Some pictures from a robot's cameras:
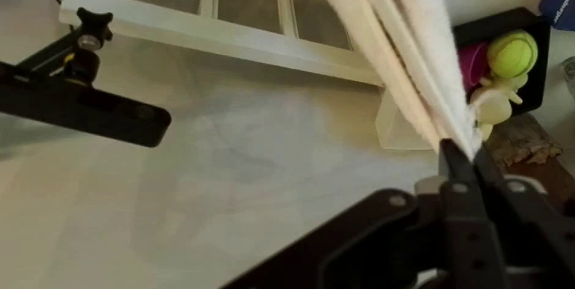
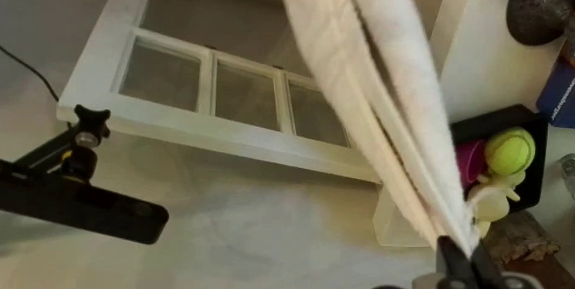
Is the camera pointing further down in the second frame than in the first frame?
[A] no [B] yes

[A]

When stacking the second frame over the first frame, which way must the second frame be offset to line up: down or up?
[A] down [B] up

[B]

